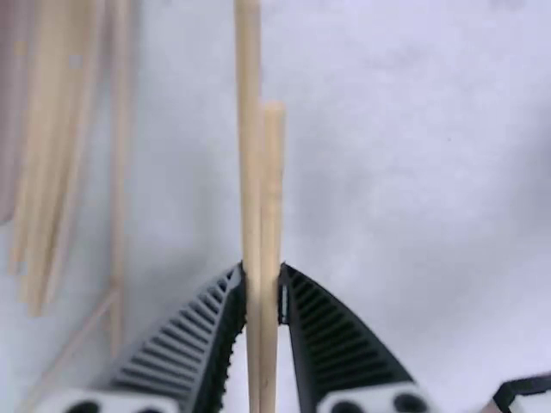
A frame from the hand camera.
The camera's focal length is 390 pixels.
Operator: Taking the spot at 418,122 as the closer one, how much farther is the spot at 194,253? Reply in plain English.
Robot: The extra depth of the spot at 194,253 over the spot at 418,122 is 26 mm.
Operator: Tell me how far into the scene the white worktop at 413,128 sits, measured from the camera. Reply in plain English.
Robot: The white worktop at 413,128 appears at a camera distance of 154 mm.
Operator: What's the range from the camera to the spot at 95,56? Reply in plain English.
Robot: Relative to the camera, the spot at 95,56 sits at a depth of 143 mm.
